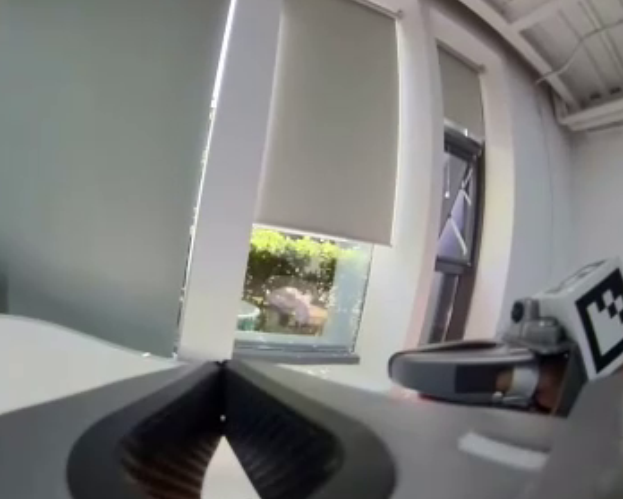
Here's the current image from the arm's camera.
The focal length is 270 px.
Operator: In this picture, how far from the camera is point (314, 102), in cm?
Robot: 120.9 cm
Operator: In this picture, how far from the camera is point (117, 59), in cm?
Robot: 78.6 cm
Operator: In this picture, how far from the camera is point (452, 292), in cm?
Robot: 200.8 cm
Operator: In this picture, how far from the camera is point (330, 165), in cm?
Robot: 126.7 cm
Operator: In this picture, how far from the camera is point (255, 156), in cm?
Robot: 96.8 cm
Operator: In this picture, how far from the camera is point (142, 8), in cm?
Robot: 80.1 cm
